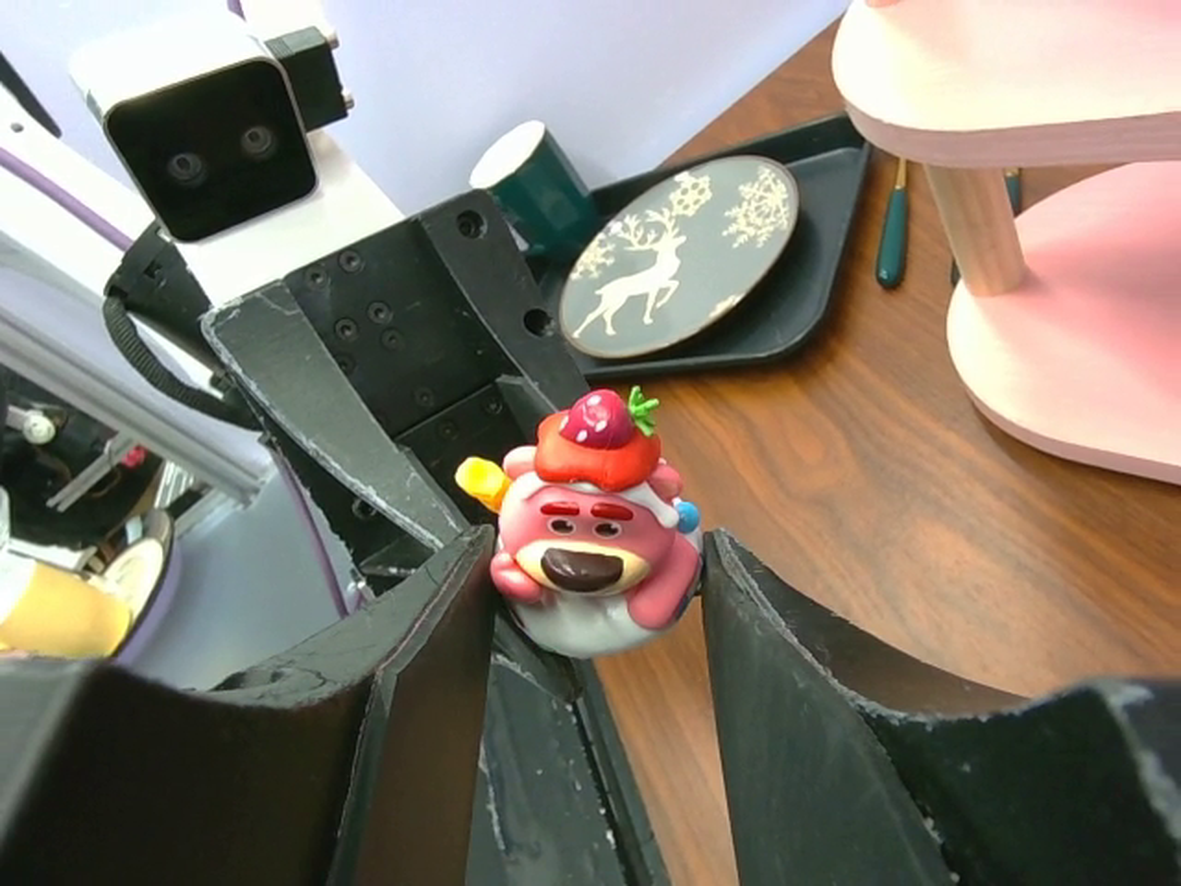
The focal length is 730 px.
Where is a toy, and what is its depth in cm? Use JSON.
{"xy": [596, 563], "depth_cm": 11.3}
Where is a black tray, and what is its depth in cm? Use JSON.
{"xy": [825, 152], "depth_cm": 56.5}
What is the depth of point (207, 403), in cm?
30.7
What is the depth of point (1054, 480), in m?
0.330
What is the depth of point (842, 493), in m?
0.391
